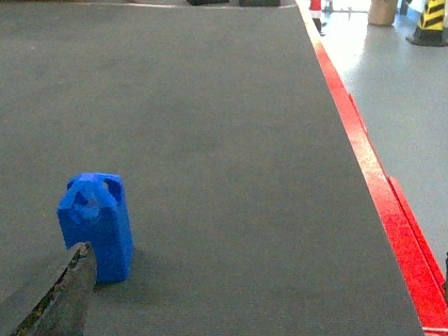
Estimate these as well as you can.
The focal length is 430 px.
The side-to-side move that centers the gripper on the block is 112 millimetres to the left.
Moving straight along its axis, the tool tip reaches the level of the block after 183 millimetres.
